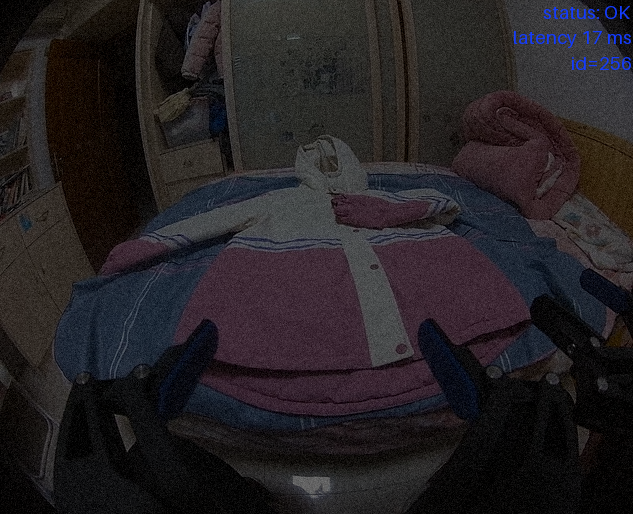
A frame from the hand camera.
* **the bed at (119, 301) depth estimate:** 36 cm
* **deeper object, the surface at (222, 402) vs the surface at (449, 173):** the surface at (449, 173)
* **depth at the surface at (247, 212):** 57 cm
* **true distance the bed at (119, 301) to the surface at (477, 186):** 134 cm
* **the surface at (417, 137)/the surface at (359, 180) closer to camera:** the surface at (359, 180)
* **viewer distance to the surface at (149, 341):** 30 cm
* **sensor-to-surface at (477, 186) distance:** 93 cm
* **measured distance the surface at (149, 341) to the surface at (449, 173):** 138 cm
